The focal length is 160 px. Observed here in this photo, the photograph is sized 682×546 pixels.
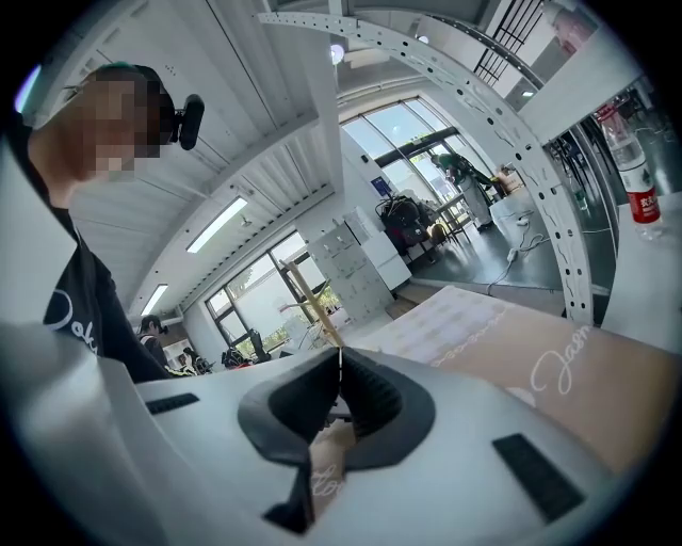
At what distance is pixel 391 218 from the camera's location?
2.873 m

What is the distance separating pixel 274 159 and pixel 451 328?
2.679m

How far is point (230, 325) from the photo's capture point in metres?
3.836

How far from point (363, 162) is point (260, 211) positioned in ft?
8.775

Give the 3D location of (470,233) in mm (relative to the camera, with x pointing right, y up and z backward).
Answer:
(2667, 758, -2685)

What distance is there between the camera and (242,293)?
3.875 m

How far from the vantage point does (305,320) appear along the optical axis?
147.89 inches

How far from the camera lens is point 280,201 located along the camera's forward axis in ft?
9.791

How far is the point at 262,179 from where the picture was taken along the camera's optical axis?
218.8 centimetres

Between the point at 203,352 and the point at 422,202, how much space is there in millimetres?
6923

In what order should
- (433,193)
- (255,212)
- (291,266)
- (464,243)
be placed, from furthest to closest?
(433,193), (255,212), (464,243), (291,266)

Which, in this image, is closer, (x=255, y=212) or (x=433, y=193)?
(x=255, y=212)

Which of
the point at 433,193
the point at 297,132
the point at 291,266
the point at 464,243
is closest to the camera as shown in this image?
the point at 291,266

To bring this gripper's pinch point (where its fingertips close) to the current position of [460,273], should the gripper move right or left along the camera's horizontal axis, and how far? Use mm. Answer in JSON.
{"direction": "right", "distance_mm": 1392}

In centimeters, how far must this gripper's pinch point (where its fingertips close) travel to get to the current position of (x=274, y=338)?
439.5

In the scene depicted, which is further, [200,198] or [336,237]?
[336,237]

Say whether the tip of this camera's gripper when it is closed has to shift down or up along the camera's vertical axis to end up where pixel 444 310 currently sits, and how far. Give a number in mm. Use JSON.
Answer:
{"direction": "down", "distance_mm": 59}

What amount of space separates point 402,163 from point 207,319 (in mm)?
6770

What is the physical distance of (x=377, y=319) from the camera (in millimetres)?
2773

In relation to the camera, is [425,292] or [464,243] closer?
[425,292]

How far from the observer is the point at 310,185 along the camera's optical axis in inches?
121.10

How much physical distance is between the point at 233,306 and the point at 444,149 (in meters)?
7.606

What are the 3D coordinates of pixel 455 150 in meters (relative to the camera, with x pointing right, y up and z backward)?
(3.559, 3.653, -3.582)

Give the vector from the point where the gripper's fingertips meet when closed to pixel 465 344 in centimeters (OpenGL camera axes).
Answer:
(24.4, -8.8, -13.4)

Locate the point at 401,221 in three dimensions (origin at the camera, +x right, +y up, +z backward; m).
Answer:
(1.142, 0.903, -2.777)

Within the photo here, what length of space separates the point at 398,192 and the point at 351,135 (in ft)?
7.500

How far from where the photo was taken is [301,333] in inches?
122.58
